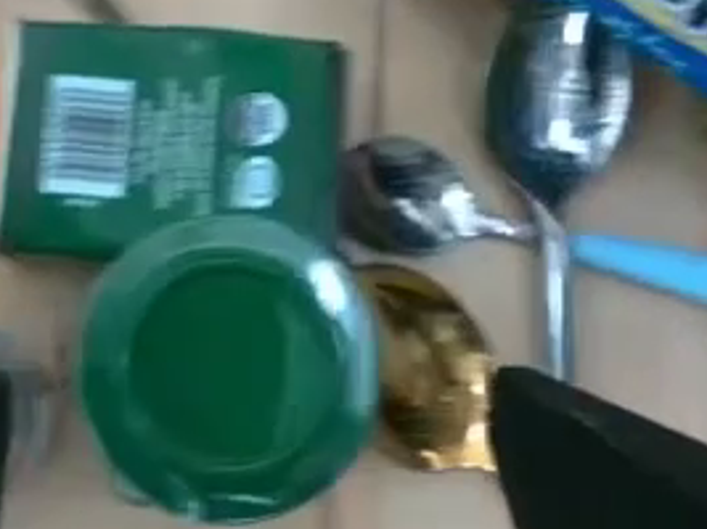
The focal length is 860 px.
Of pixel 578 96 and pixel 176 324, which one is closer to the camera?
pixel 176 324

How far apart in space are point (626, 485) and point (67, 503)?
16.4 centimetres

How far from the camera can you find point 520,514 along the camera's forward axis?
10.5 cm

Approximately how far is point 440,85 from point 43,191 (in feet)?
0.386

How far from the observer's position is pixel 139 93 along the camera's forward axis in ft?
0.651

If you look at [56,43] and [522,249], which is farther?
[522,249]

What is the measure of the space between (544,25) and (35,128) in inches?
5.19

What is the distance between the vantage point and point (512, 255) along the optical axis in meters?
0.248

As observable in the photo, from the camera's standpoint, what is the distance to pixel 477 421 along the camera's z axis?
0.734ft

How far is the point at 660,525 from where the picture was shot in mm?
82

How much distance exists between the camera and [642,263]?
0.821 feet

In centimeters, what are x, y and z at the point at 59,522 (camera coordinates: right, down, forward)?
(-7.5, 6.7, 21.0)

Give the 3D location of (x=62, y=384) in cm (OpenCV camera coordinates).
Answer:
(-7.6, 3.2, 21.5)

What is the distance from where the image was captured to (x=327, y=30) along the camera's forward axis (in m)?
0.246

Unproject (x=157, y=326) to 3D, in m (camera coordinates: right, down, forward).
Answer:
(-0.028, 0.009, 0.121)

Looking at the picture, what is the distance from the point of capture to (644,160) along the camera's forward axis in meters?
0.261

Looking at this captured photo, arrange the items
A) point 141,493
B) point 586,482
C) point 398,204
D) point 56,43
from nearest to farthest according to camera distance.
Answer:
point 586,482, point 141,493, point 56,43, point 398,204

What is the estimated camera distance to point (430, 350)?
0.719 feet

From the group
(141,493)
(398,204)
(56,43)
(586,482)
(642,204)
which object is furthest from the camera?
(642,204)

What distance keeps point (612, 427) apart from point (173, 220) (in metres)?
0.126

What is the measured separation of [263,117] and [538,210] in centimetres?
8.6

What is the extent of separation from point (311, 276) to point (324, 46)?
0.326ft

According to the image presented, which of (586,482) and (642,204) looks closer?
(586,482)
